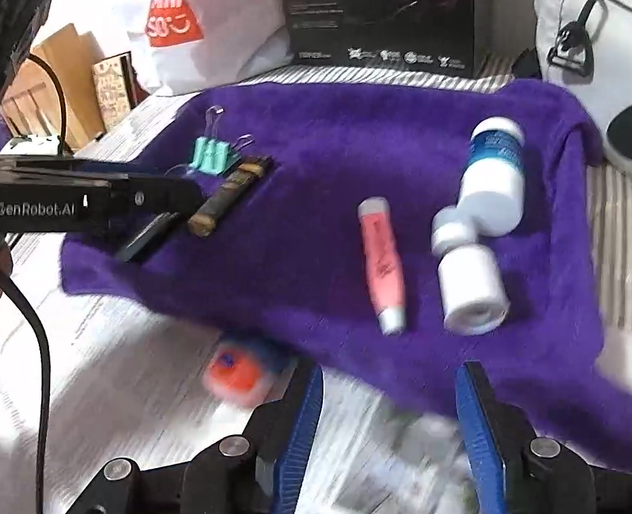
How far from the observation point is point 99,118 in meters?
0.839

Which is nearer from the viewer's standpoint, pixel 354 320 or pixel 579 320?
pixel 579 320

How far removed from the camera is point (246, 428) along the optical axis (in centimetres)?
8.8

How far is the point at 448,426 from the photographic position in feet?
0.521

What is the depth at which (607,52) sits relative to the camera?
7.10 inches

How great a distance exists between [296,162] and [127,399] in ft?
0.669

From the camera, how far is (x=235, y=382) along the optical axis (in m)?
0.179

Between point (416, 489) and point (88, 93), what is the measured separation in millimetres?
1007

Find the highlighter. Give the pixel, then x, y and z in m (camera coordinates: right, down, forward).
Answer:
(381,263), at (0.034, 0.003, 0.204)

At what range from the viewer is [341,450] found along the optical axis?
0.541 feet

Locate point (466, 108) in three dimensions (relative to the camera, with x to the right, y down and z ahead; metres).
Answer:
(0.106, -0.110, 0.261)

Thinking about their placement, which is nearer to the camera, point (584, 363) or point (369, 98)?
point (584, 363)

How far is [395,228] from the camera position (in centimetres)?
23.3

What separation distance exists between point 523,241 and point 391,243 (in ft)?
0.250

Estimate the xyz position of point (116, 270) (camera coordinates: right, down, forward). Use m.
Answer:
(-0.128, 0.007, 0.231)

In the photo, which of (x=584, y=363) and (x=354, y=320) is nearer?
(x=584, y=363)

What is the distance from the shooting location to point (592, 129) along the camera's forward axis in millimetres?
208

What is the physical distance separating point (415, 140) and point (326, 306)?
0.151 meters
